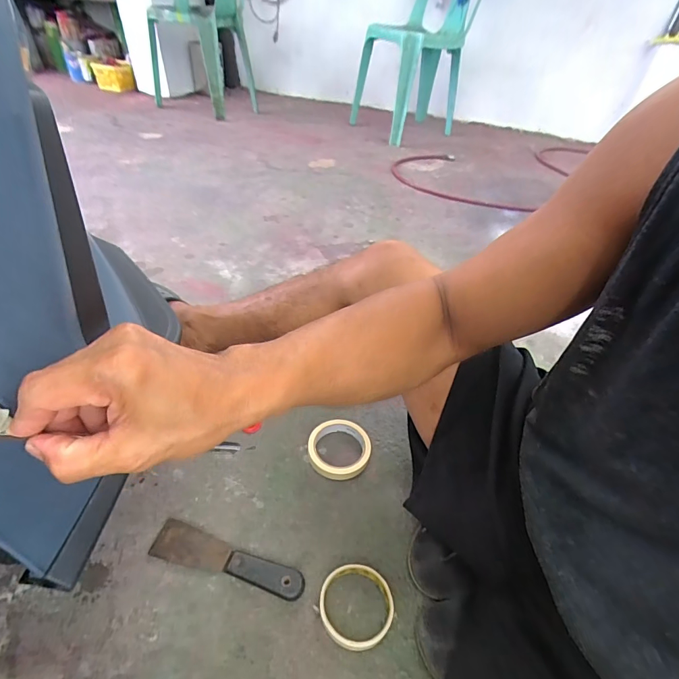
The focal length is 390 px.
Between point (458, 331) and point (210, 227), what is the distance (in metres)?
0.96

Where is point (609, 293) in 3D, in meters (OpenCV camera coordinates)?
(0.169, -0.028, 0.248)

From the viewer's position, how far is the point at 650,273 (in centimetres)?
22.3

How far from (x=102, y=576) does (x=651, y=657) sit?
0.54 meters

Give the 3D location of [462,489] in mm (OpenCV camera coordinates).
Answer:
(142, 174, 457)

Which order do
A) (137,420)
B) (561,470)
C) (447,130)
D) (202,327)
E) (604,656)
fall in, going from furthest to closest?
(447,130), (202,327), (561,470), (604,656), (137,420)

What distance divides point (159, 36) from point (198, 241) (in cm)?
145.4

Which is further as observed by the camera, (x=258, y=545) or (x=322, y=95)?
(x=322, y=95)

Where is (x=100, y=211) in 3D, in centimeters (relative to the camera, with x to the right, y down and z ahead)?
(-66.8, -35.7, 110.2)

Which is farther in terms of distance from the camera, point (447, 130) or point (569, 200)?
point (447, 130)

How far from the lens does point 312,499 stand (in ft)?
1.84

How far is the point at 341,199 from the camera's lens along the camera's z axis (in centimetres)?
132.8

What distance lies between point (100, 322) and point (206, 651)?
0.37 m

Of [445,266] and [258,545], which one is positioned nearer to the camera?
[258,545]

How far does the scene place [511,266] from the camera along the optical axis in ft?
0.96

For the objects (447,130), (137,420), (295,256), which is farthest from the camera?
(447,130)

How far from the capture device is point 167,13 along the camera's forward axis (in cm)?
174.3

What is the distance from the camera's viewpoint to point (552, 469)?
32.5 centimetres

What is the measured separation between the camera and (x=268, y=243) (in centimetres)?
110.3

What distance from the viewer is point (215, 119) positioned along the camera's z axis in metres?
1.97

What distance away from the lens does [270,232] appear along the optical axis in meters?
1.16

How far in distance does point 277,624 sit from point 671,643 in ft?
1.25

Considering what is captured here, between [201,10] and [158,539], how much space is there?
213.4cm
